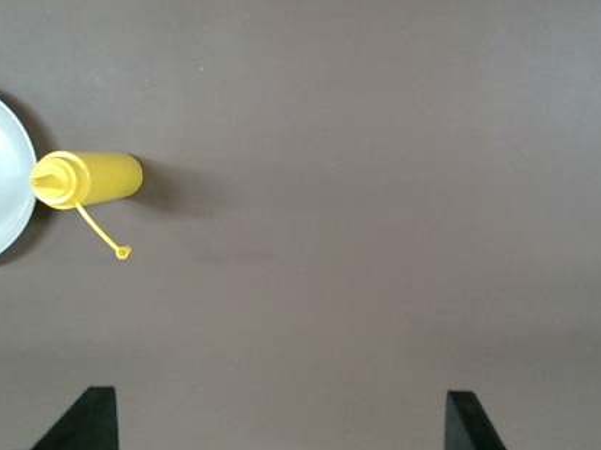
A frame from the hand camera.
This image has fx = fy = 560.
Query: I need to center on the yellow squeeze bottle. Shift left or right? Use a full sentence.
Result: The side of the gripper that the yellow squeeze bottle is on is the left.
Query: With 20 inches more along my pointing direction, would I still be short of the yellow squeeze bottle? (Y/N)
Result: N
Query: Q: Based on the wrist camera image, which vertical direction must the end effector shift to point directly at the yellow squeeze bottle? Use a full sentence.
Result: In the wrist camera image, pointing straight at the yellow squeeze bottle requires the gripper to move up.
